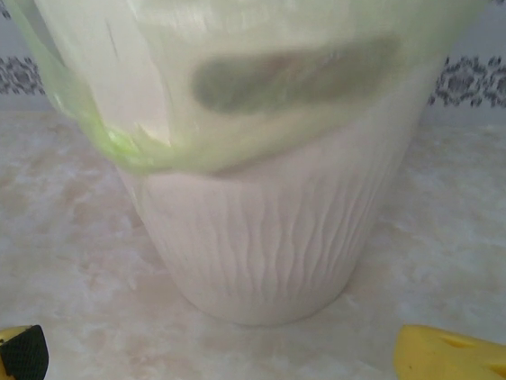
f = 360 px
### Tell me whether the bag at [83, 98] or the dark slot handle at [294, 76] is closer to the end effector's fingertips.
My pick is the dark slot handle.

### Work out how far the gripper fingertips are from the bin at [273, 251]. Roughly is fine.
Approximately 6 in.

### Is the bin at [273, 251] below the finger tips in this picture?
No.

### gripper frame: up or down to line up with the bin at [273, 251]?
It's down in the gripper's frame.

